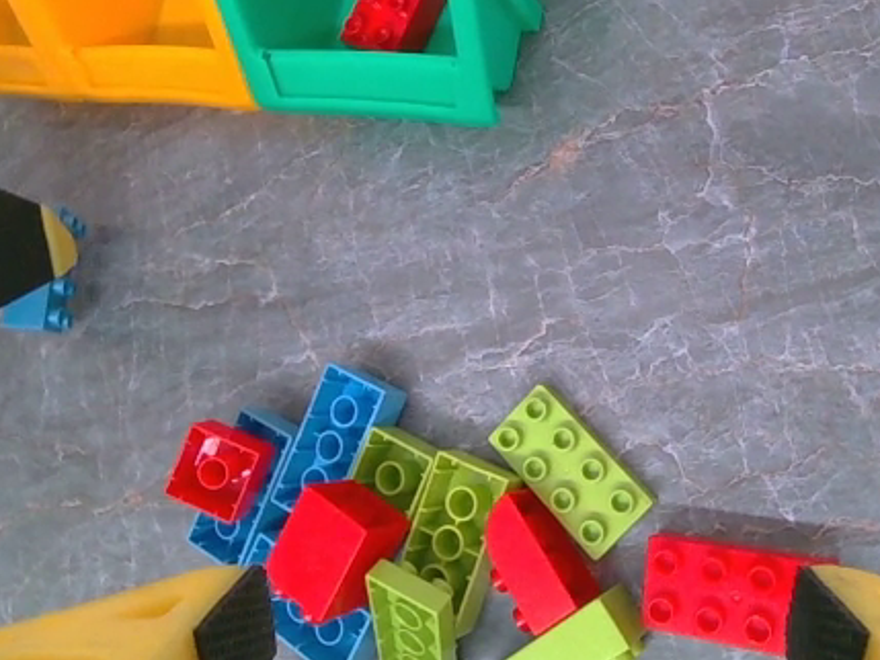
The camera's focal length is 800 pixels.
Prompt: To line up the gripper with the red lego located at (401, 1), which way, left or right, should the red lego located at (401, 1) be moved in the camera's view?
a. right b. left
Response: a

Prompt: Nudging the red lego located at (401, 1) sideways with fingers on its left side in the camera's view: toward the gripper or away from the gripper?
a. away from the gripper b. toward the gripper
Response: b

